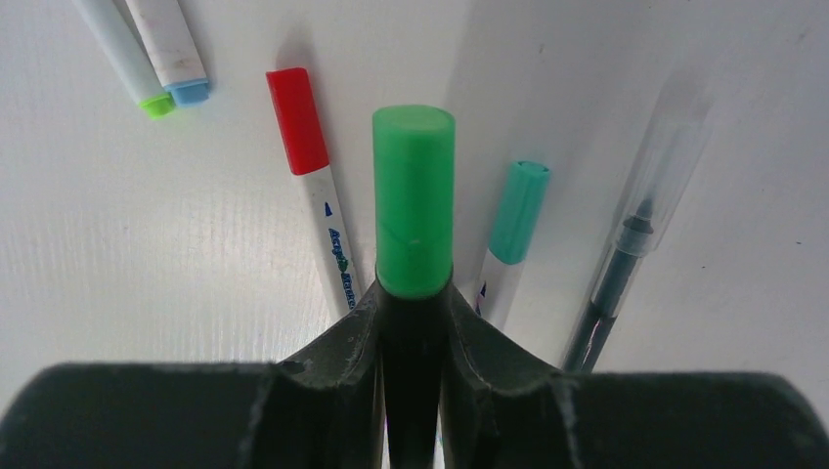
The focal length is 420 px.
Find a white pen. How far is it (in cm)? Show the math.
Location: (165, 61)
Opposite edges: (149, 57), (192, 40)
Apparent size = √((192 − 149)² + (57 − 40)²) = 46 px
Actual size ≈ 1.3 cm
Distance = focal length × actual size ÷ apparent size = 420 × 1.3 ÷ 46 = 11.9 cm
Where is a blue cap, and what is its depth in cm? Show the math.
Location: (528, 178)
Opposite edges: (503, 262), (532, 162)
Apparent size = √((532 − 503)² + (262 − 162)²) = 104 px
Actual size ≈ 3.2 cm
Distance = focal length × actual size ÷ apparent size = 420 × 3.2 ÷ 104 = 12.9 cm
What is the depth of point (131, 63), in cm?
12.7
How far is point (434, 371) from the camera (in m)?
0.09
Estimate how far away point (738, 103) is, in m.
0.11
